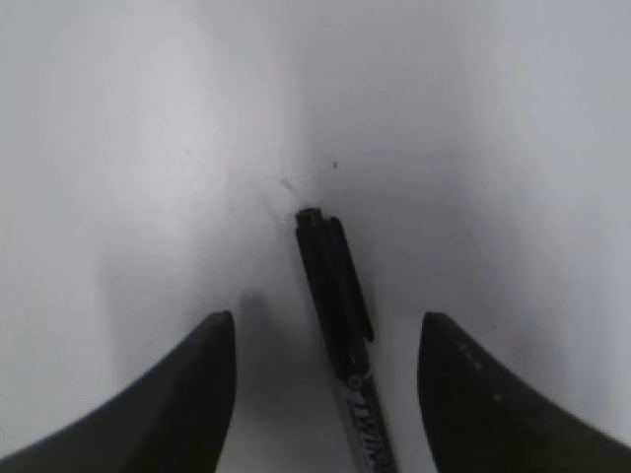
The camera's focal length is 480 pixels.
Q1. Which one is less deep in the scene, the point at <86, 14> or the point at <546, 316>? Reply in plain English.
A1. For the point at <86, 14> versus the point at <546, 316>, closer to the camera is the point at <86, 14>.

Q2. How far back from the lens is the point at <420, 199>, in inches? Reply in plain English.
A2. The z-distance from the camera to the point at <420, 199> is 6.0 inches.

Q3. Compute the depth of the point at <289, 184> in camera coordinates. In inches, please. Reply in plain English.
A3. From where the picture was taken, the point at <289, 184> is about 5.8 inches away.

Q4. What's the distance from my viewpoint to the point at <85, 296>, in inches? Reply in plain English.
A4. In this image, the depth of the point at <85, 296> is roughly 5.8 inches.

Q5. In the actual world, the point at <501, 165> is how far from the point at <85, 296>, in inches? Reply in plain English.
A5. The Euclidean distance from the point at <501, 165> to the point at <85, 296> measures 5.3 inches.

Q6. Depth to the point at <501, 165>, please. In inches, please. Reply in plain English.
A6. In camera coordinates, the point at <501, 165> has a depth of 6.0 inches.

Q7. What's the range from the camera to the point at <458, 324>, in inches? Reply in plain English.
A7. Measured from the camera, the point at <458, 324> is 6.3 inches away.

